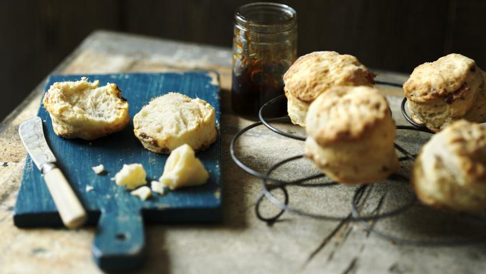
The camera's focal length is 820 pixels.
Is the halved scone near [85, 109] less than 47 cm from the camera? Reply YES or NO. NO
